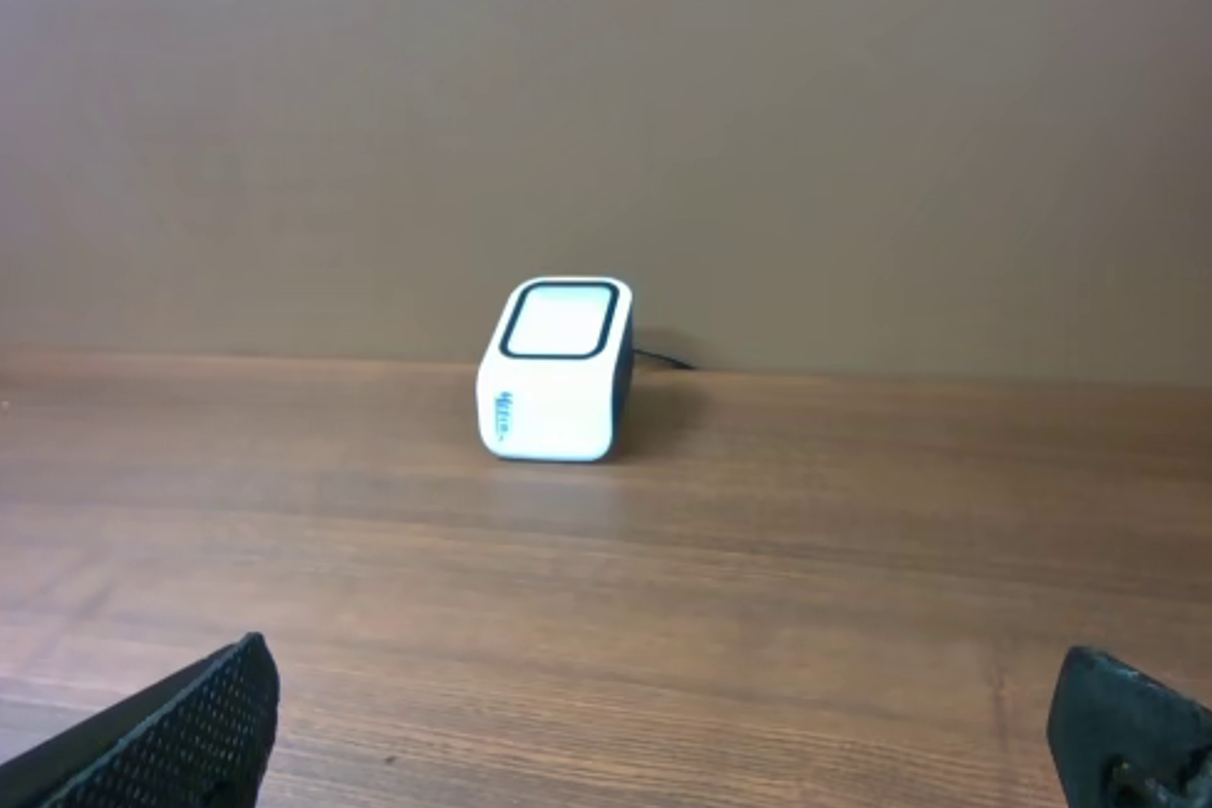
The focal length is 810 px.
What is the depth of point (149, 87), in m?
0.635
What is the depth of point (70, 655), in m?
0.379
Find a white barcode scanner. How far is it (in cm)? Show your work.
Location: (558, 355)
Opposite edges: (482, 369), (630, 369)
Size in the image = 630 − 482 = 148 px
True size ≈ 9.6 cm
Depth = focal length × true size / size in the image = 810 × 9.6 / 148 = 52.5 cm
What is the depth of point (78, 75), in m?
0.643
